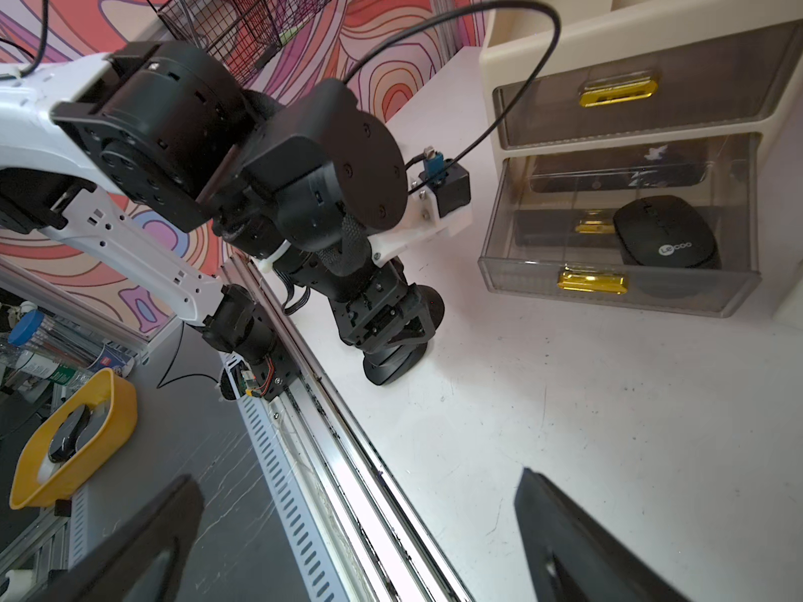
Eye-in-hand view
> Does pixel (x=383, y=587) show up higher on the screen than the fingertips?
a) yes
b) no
b
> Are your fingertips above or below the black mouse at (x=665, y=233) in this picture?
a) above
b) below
b
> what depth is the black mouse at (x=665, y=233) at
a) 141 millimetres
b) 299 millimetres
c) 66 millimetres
b
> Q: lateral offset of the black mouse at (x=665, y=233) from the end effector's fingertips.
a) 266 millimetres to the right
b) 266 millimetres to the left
a
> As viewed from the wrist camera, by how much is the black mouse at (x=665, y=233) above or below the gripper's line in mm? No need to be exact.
4 millimetres up
